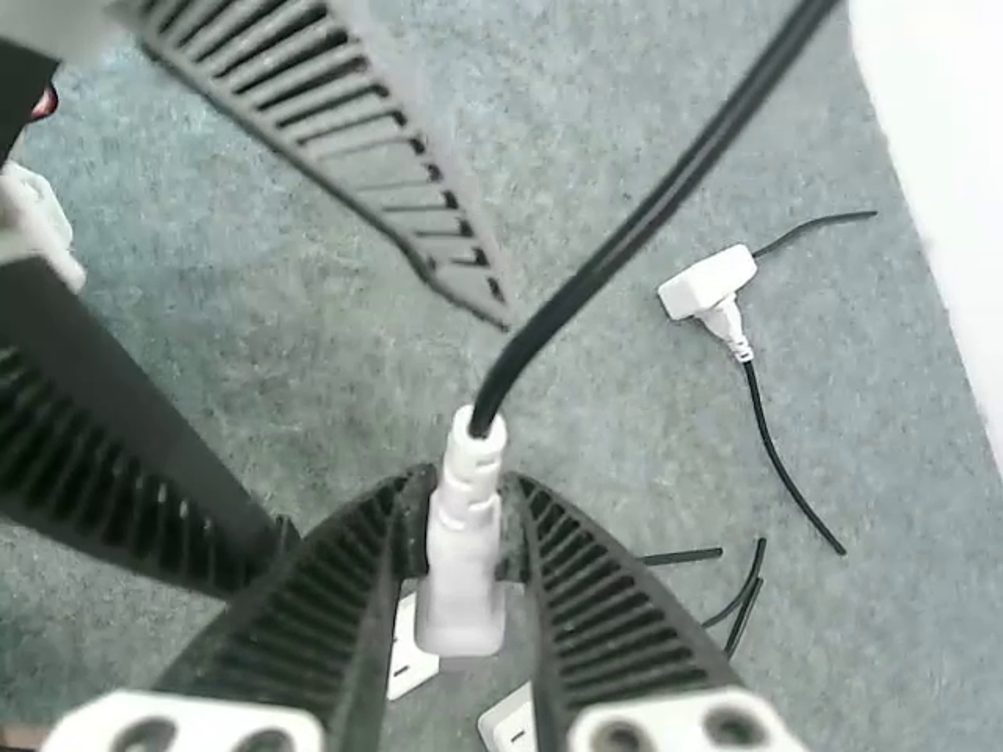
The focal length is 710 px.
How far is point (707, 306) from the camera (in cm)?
35.8
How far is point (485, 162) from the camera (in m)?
0.36
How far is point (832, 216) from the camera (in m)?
0.44
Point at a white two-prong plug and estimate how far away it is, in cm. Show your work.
Pixel: (459, 552)
Edges: (427, 529), (500, 533)
Span in the image = sqrt((500 - 427)**2 + (533 - 529)**2) = 73 px
True span ~ 1.1 cm
Distance from the camera = focal length * true span / span in the image = 710 * 1.1 / 73 = 10.7 cm
